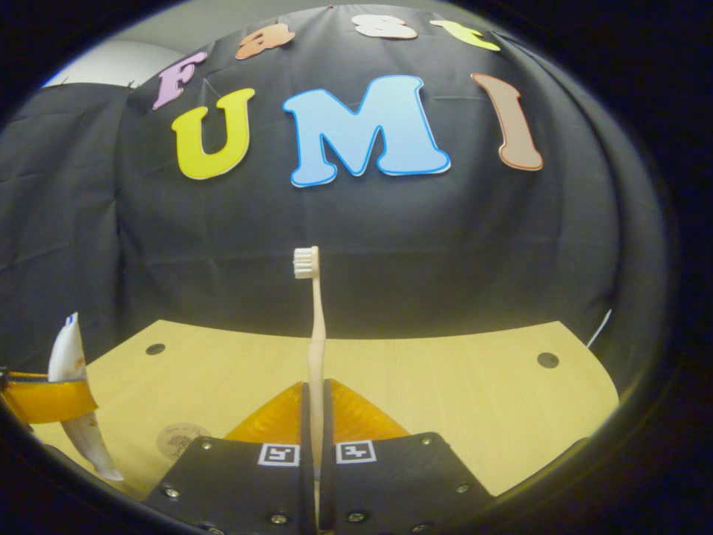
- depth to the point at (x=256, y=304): 24 inches
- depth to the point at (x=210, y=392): 12 inches
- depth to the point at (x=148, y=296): 26 inches
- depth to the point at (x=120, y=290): 22 inches
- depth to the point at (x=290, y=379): 15 inches
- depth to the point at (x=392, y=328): 22 inches
